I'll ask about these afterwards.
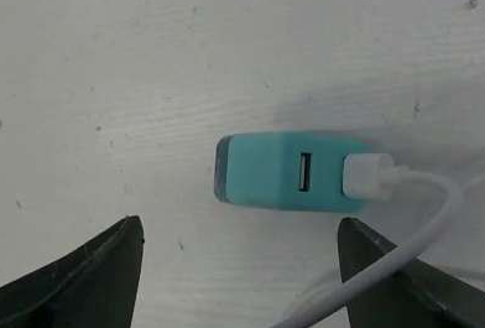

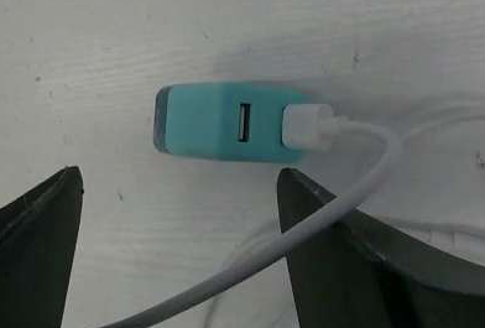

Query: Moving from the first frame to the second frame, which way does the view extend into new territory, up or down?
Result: down
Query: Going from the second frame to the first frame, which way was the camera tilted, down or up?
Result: up
